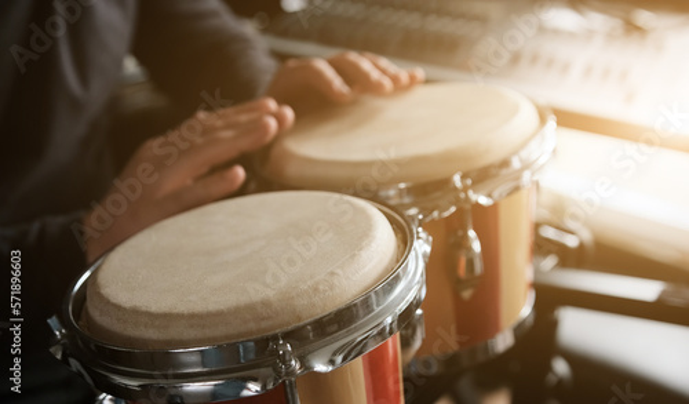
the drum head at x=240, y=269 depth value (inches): 23
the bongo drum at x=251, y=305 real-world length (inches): 8
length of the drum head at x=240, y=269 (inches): 7
